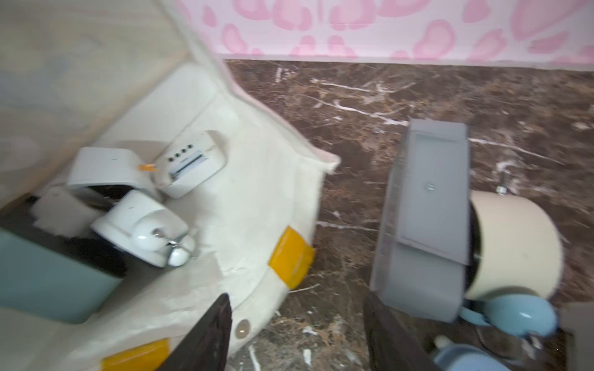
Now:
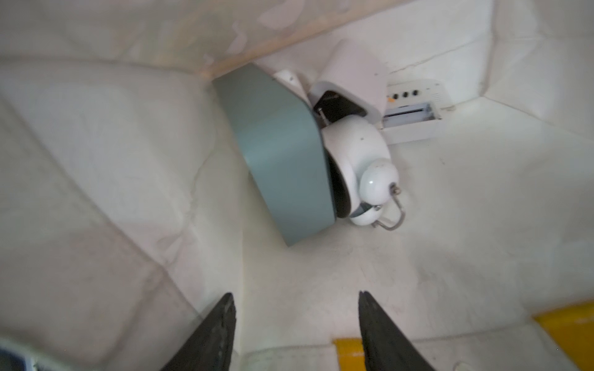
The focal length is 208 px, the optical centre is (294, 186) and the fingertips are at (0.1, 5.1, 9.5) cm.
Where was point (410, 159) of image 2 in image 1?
[215, 190]
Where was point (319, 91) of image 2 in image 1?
[83, 190]
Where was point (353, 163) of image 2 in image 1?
[126, 229]
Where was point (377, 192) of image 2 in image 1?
[146, 241]
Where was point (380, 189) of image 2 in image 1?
[146, 238]
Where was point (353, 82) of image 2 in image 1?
[95, 174]
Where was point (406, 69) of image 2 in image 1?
[185, 129]
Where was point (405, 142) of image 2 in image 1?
[204, 181]
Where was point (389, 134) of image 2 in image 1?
[181, 184]
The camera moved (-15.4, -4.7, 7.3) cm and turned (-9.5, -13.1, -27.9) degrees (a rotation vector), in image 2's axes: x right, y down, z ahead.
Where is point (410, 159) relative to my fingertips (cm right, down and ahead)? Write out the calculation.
Match in image 1: (215, 190)
Lens distortion: small
With the camera's turn undone = (215, 190) rotated by (9.5, 13.1, 27.9) degrees = (278, 132)
Shift in x = 278 - 410 = -132 px
Pixels from centre = 278 - 294 = -16 px
Depth = (focal length * move right - pixels from centre * move ahead) / shift = (208 * (-15.4) - (-16) * 7.3) / (-132) = (-3203.2 - (-116.8)) / (-132) = -3086.4 / (-132) = 23.4 cm
Right of the camera ~ 13.0 cm
Down from the camera ~ -2.8 cm
From the fingertips = (right, down, depth) - fingertips = (13.0, -2.8, 23.4) - (0.1, 5.1, 9.5) = (12.9, -7.9, 13.9) cm
Between the fingers? no
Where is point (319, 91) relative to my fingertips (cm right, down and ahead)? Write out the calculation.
Match in image 1: (83, 190)
Lens distortion: small
With the camera's turn undone = (83, 190) rotated by (9.5, 13.1, 27.9) degrees = (181, 82)
Shift in x = 181 - 319 = -138 px
Pixels from centre = 181 - 294 = -113 px
Depth = (focal length * move right - pixels from centre * move ahead) / shift = (208 * (-15.4) - (-113) * 7.3) / (-138) = (-3203.2 - (-824.9)) / (-138) = -2378.3 / (-138) = 17.2 cm
Right of the camera ~ 2.0 cm
Down from the camera ~ -7.3 cm
From the fingertips = (right, down, depth) - fingertips = (2.0, -7.3, 17.2) - (0.1, 5.1, 9.5) = (1.9, -12.4, 7.7) cm
Between the fingers? no
